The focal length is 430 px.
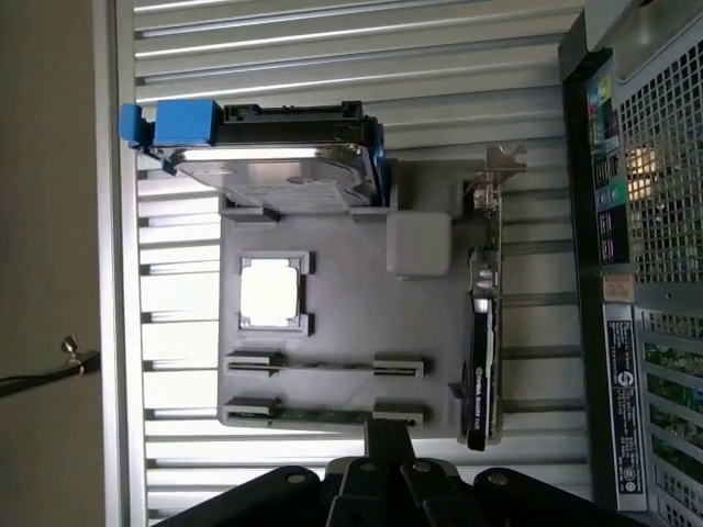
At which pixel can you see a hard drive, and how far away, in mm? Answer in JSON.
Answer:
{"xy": [280, 164], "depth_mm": 199}

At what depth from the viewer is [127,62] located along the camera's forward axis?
369mm

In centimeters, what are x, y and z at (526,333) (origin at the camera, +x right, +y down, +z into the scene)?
(13.3, 4.9, 32.4)

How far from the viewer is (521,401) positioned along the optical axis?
1.061 feet

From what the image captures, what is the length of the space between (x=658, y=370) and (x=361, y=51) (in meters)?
0.315

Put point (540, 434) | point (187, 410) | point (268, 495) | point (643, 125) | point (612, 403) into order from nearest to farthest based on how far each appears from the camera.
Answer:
point (268, 495) < point (643, 125) < point (612, 403) < point (540, 434) < point (187, 410)

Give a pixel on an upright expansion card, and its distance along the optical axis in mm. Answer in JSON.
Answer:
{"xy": [481, 373], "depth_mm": 249}

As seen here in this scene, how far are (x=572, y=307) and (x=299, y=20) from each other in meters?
0.316

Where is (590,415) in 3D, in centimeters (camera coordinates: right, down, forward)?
(16.9, 10.4, 30.2)

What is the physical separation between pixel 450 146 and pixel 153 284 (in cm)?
26.7

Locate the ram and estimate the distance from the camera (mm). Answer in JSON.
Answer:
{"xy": [317, 415], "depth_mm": 325}

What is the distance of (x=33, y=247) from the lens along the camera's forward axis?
135.5 centimetres

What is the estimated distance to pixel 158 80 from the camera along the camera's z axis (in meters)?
0.367

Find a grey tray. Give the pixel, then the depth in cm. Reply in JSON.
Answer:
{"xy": [352, 329], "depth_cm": 33.1}

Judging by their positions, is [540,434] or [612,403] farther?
[540,434]

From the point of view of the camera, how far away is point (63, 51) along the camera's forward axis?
1.368 meters

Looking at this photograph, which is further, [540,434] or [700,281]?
[540,434]

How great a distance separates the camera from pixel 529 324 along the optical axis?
0.324 metres

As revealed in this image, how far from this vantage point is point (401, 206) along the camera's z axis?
331 mm

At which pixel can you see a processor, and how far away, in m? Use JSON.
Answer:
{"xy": [269, 292], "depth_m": 0.325}

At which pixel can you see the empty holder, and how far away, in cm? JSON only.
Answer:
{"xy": [317, 367], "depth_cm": 32.4}

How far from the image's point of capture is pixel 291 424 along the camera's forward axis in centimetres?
31.7

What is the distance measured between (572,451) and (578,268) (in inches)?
5.36
